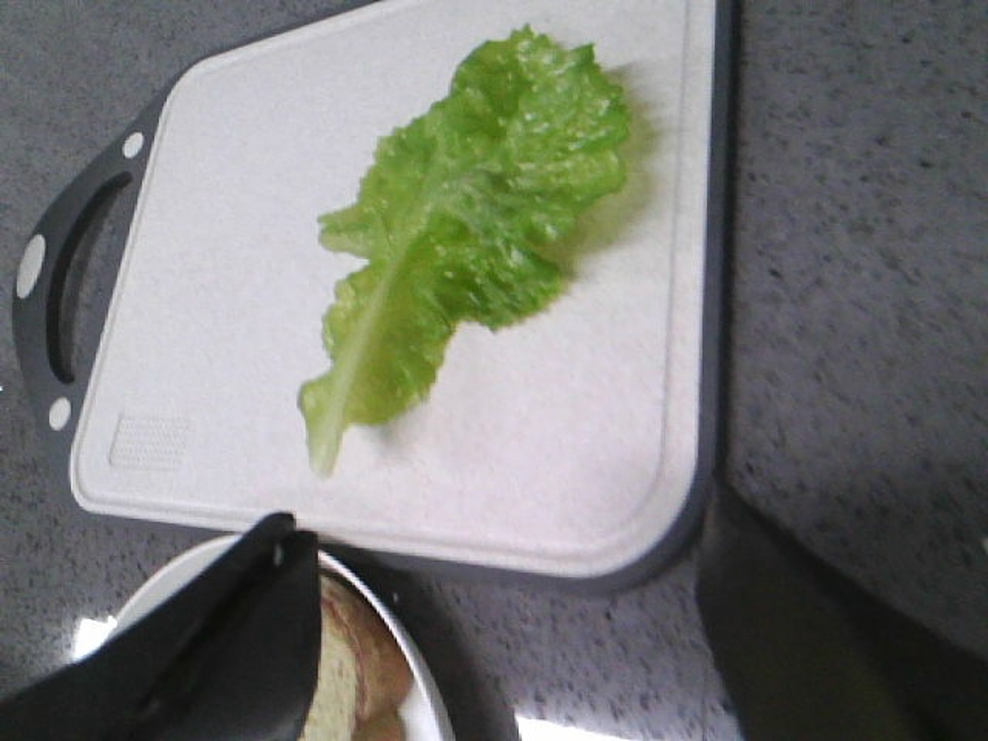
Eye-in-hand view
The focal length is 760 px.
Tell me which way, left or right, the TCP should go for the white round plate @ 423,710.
left
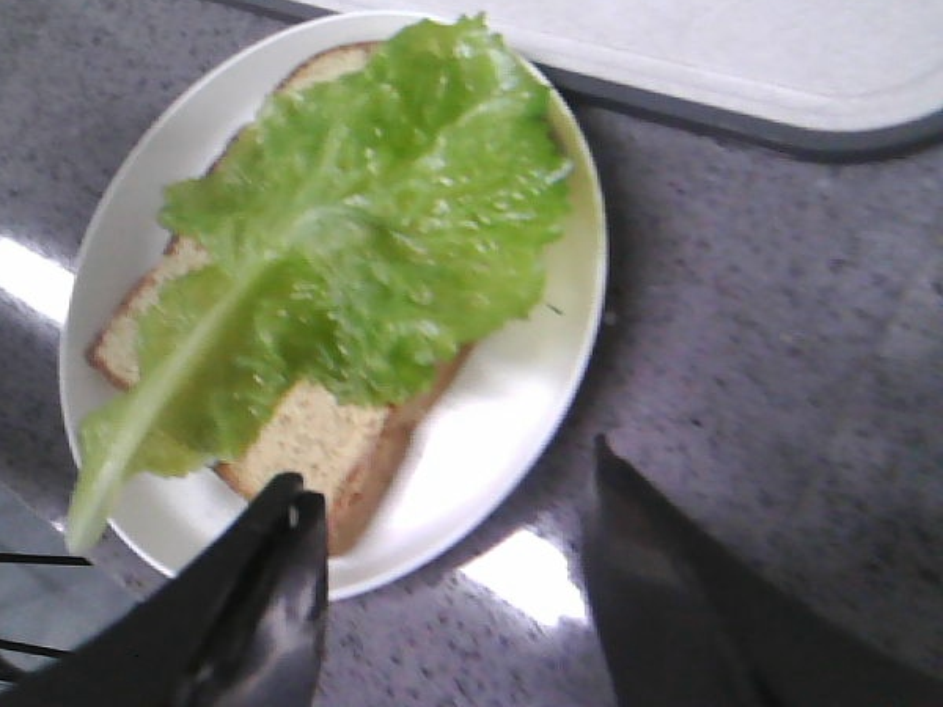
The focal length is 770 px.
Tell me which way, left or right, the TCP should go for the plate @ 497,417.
right
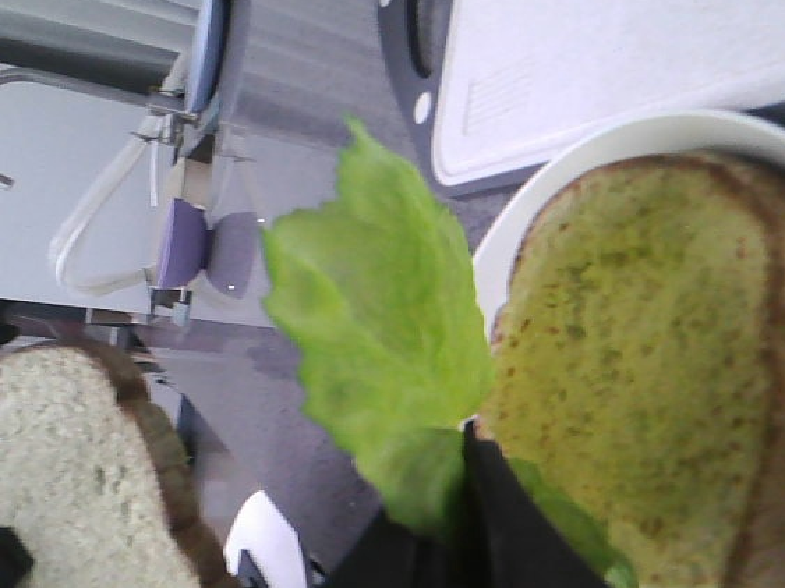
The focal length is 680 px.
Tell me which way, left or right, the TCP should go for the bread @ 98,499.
left
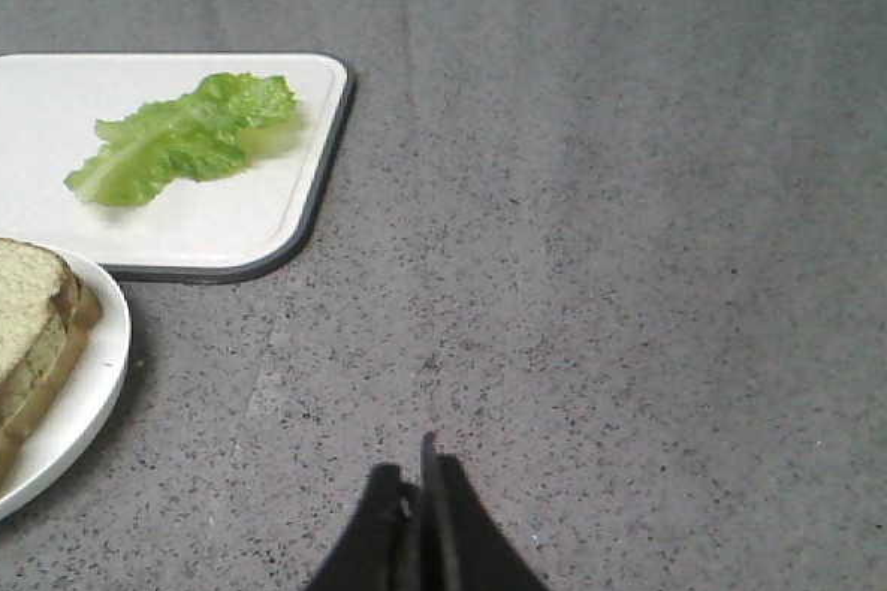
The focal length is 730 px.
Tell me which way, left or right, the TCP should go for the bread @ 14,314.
left
